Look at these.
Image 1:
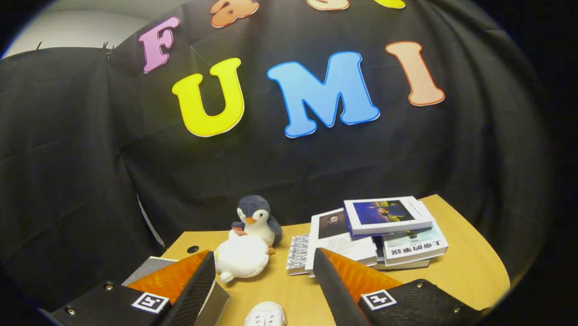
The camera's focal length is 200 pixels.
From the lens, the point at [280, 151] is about 76.0 cm away.
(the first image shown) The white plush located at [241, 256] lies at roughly 48.9 cm from the camera.
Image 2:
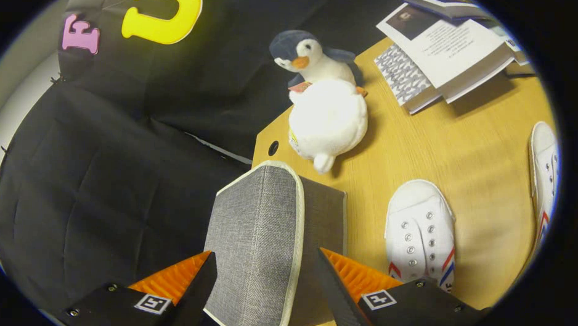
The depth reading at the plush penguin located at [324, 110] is 32.6 cm.
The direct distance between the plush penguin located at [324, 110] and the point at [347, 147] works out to 8.2 cm.
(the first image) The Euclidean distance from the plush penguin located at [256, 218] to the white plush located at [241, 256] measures 14.5 cm.
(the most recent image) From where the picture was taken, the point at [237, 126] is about 92.9 cm away.
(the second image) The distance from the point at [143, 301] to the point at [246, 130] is 94.5 cm.
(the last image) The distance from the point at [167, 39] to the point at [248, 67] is 32.5 cm.
